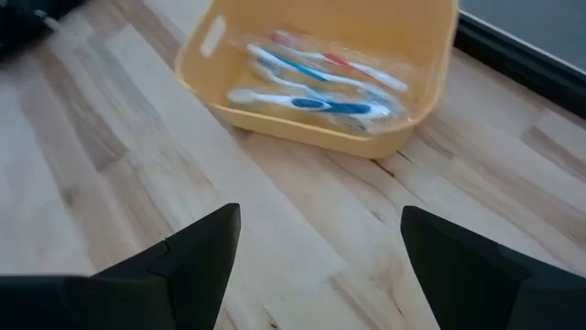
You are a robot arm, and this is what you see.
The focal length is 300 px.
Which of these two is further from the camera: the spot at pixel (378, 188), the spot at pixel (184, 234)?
the spot at pixel (378, 188)
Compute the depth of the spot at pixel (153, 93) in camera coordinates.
34.8 cm
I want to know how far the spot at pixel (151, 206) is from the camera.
28.7 cm
